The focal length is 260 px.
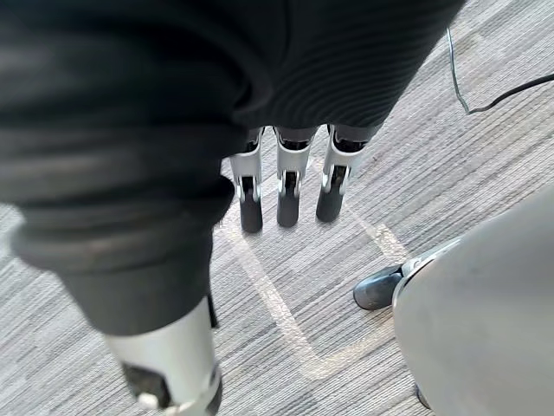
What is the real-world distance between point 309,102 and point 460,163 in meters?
0.61

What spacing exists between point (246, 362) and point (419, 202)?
0.51m

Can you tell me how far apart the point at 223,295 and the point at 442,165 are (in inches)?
22.02

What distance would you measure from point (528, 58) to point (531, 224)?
0.68 meters

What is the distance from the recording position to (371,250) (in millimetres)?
556

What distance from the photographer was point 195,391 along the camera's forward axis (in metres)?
0.07

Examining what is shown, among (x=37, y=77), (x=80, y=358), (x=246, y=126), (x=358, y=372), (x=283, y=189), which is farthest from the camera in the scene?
(x=80, y=358)

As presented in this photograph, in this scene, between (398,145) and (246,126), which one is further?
(398,145)

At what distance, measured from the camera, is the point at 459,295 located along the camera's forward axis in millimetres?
162

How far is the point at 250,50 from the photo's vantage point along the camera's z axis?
0.05 m

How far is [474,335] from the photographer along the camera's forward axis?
0.510 ft

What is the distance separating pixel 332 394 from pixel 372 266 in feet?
0.90

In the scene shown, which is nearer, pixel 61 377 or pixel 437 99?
pixel 437 99

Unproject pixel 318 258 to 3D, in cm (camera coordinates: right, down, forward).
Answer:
(10.9, 8.7, 58.1)

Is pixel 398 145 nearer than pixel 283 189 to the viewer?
No

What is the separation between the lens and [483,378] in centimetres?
15.4

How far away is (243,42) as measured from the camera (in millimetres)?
46

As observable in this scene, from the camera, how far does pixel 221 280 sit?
0.63 meters

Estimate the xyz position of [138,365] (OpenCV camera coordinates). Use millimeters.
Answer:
(-33, 36, 66)

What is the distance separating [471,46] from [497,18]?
88 mm

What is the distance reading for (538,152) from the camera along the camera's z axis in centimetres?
50.8

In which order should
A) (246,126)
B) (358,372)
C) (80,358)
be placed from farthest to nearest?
1. (80,358)
2. (358,372)
3. (246,126)

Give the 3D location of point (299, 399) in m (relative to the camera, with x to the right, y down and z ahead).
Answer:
(0.061, 0.377, 0.552)
